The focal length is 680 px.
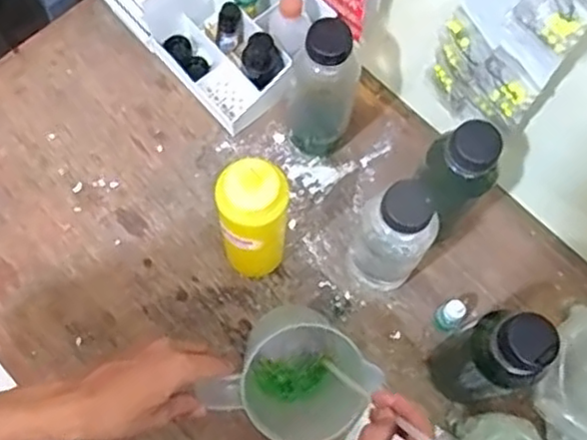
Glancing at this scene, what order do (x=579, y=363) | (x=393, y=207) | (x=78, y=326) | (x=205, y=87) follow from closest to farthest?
(x=393, y=207)
(x=579, y=363)
(x=78, y=326)
(x=205, y=87)

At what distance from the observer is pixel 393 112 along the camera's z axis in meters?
0.76

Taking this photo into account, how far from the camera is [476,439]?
62.6cm

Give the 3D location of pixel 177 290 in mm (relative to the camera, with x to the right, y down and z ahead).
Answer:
(-117, 71, 689)

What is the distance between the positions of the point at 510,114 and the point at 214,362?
31.8 cm

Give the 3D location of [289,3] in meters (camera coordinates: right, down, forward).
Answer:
(-0.004, -0.209, 0.650)

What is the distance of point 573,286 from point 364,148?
0.26m

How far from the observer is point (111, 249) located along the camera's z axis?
0.70m

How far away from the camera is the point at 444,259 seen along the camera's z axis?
706 millimetres

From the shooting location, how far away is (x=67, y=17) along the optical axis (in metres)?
0.77

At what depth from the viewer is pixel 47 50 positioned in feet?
2.49

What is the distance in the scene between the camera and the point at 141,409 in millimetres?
496

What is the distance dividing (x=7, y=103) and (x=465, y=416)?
22.75 inches

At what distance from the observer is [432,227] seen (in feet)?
1.85

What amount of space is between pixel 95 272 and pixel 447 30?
41.1 cm

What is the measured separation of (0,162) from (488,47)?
1.659ft

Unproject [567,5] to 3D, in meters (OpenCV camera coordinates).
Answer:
(0.177, -0.139, 0.440)

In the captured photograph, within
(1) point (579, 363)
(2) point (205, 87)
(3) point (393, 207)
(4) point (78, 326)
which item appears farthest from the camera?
(2) point (205, 87)

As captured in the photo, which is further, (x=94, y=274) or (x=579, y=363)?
(x=94, y=274)

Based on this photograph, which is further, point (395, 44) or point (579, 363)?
point (395, 44)

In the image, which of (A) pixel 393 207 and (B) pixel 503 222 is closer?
(A) pixel 393 207

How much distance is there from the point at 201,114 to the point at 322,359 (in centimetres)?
29.3

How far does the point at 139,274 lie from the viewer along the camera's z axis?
27.25 inches
